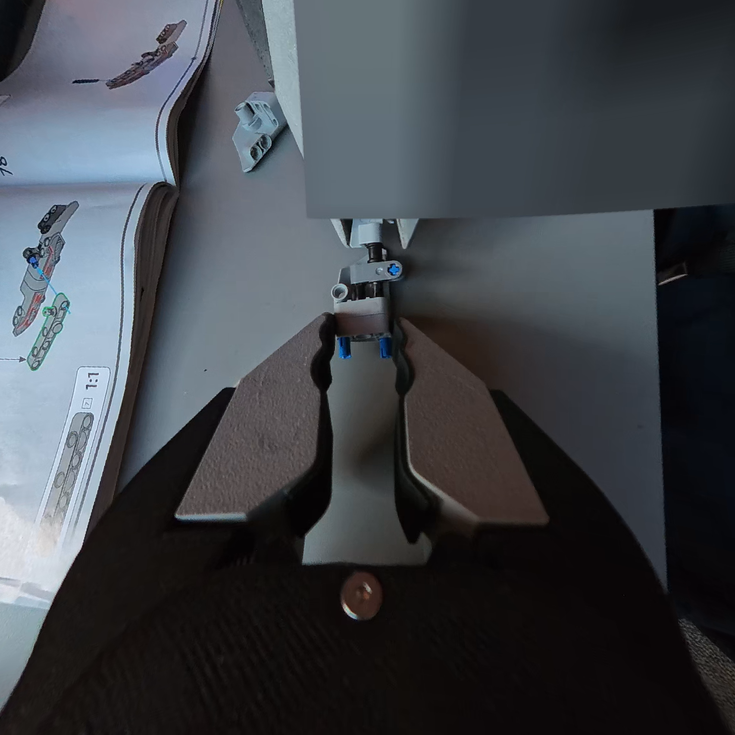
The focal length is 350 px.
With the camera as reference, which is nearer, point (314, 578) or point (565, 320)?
point (314, 578)

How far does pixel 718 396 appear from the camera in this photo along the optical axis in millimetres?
184

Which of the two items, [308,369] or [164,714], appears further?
[308,369]

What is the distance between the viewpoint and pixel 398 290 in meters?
0.158

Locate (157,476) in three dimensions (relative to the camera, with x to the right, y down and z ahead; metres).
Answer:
(-0.043, 0.022, 0.072)

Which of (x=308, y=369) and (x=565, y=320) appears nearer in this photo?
(x=308, y=369)

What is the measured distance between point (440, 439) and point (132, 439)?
5.74 inches

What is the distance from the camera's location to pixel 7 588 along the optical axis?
14.2cm

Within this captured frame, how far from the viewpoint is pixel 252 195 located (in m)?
0.177

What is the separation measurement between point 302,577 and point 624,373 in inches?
5.78

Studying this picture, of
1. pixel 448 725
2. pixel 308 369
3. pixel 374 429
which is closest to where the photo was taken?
pixel 448 725

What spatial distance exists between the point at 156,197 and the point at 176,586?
17.9cm

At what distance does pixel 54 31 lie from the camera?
21.6 centimetres

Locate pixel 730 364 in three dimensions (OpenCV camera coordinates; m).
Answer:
(0.185, -0.003, 0.179)

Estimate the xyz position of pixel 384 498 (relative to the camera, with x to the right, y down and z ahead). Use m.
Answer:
(0.006, 0.052, 0.142)

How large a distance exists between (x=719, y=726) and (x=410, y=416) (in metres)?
0.061

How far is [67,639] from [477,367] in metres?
0.138

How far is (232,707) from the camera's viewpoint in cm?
4.2

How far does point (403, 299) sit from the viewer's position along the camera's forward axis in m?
0.158

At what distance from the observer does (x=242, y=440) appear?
0.080m

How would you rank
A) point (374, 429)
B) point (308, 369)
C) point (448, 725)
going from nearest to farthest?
point (448, 725) → point (308, 369) → point (374, 429)

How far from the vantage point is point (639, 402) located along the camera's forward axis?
0.456ft

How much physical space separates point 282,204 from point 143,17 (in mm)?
177
